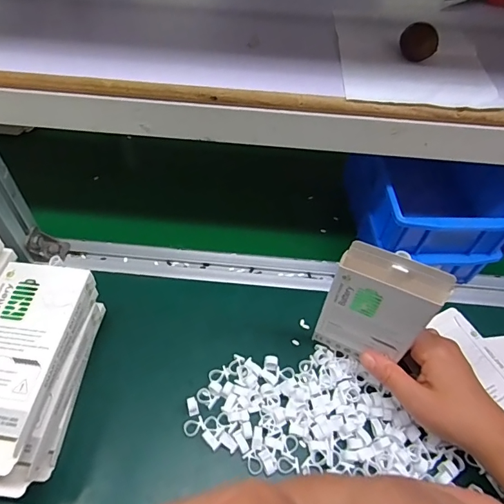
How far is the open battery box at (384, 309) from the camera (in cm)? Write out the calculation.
Edge pixels: (339, 261), (447, 301)
Actual size: about 9.7 cm
Apparent size = sqrt((447 - 339)^2 + (301 - 261)^2) = 115 px
Focal length: about 420 px
Distance = focal length * actual size / apparent size = 420 * 9.7 / 115 = 35.4 cm
